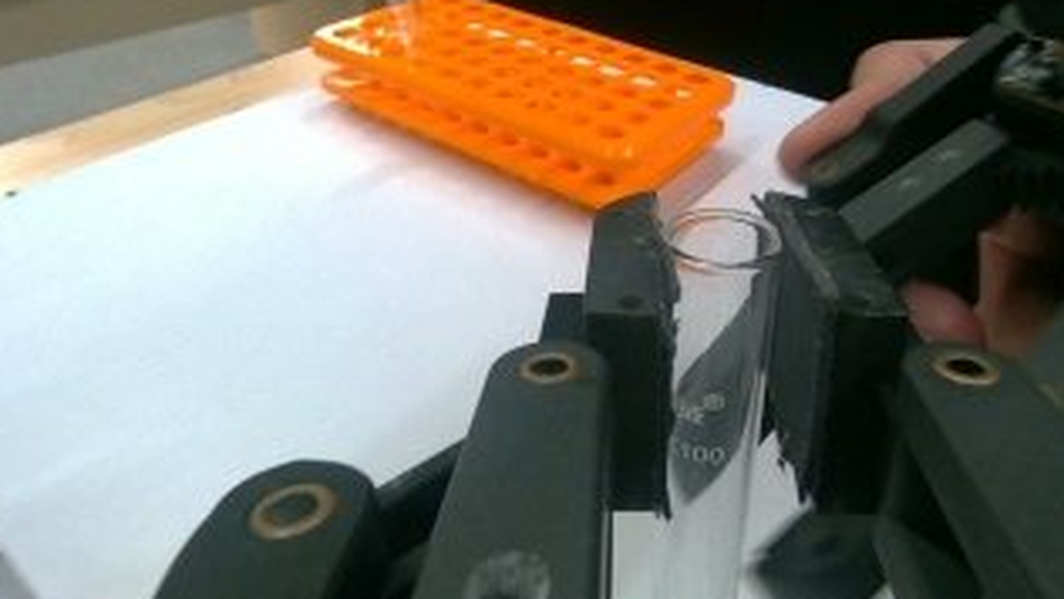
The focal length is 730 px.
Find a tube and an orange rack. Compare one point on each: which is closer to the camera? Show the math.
Tube: pixel (722, 240), depth ~ 10.3 cm
Orange rack: pixel (580, 109), depth ~ 38.8 cm
Depths: 10.3 < 38.8
Closer to the camera: tube
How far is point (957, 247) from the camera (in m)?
0.147
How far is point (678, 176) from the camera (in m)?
0.431
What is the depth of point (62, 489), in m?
0.238
